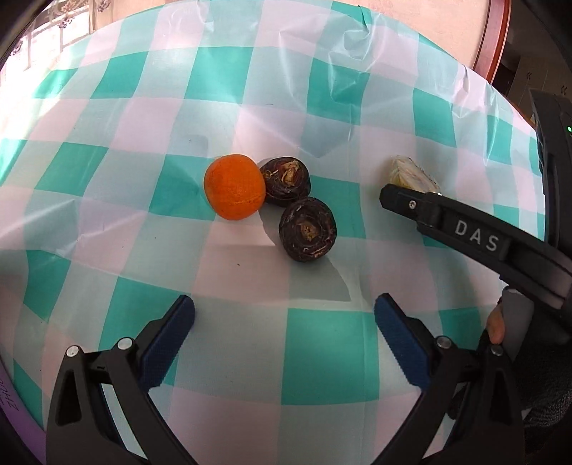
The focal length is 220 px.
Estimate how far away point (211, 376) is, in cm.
9.3
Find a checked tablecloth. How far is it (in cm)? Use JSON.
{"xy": [322, 354], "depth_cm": 10.8}
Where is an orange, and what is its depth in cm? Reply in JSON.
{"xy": [235, 187], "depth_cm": 13.0}
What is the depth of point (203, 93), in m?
0.157
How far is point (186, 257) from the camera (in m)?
0.133
